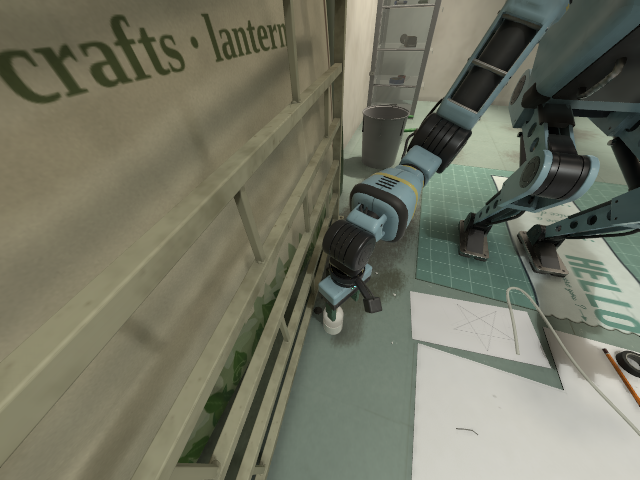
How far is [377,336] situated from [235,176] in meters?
0.595

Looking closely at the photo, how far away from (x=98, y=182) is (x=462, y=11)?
2653mm

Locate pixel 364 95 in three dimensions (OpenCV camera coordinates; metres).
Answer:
(0.341, -1.106, 1.742)

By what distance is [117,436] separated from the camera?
0.953 feet

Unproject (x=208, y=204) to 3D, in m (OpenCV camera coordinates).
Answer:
(-0.082, -0.026, 0.168)

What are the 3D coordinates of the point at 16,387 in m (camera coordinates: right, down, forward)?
(-0.111, 0.054, 0.083)

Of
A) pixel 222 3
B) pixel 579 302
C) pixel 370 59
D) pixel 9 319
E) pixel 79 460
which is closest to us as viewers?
pixel 9 319

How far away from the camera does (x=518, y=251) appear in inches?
32.99

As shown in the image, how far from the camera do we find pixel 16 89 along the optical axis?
17.4 cm

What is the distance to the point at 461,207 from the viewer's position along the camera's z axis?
1.031 metres

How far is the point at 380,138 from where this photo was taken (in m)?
1.176

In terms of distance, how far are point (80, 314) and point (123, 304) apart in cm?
1.5

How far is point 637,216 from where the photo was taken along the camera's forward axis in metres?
0.494

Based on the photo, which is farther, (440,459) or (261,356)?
(440,459)

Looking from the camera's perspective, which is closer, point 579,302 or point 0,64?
point 0,64

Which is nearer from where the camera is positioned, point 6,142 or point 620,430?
point 6,142

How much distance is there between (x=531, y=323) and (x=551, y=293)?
157mm

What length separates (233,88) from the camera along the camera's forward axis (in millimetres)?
364

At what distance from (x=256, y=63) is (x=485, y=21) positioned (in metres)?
2.382

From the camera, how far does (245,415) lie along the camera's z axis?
292mm

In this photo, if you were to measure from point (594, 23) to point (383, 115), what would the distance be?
38.09 inches

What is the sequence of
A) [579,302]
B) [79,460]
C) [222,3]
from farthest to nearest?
1. [579,302]
2. [222,3]
3. [79,460]

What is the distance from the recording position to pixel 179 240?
0.478 ft
